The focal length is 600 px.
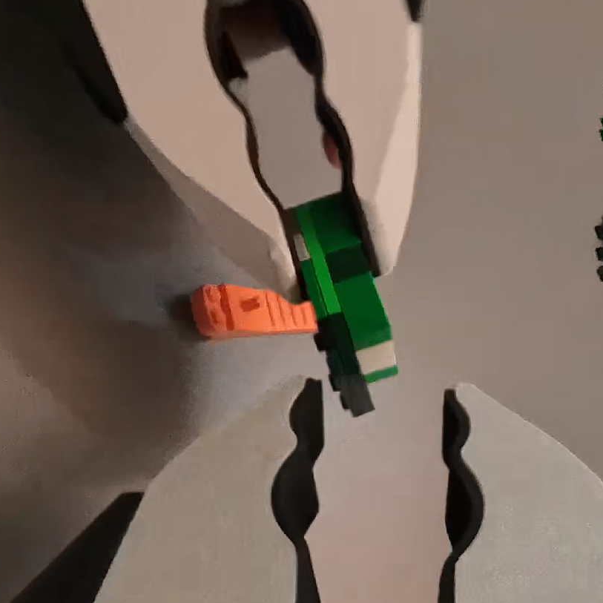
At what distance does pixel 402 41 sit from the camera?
0.490ft

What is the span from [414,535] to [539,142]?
0.25 m

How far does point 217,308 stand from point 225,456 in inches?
4.29

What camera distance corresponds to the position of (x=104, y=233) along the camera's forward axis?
0.690 ft

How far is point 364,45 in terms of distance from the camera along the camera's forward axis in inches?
5.88

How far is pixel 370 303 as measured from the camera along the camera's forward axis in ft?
0.48

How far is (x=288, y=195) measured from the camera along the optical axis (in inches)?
10.02

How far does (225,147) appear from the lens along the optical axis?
5.92 inches

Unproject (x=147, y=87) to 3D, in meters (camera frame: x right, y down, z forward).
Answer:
(-0.032, -0.044, 0.150)

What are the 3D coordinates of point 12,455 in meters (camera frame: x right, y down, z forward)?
(-0.079, 0.044, 0.171)

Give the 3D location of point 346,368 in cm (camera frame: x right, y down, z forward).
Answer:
(1.1, 1.7, 14.1)

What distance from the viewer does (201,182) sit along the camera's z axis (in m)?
0.15

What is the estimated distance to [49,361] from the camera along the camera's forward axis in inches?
7.34

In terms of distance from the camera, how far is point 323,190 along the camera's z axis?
265mm
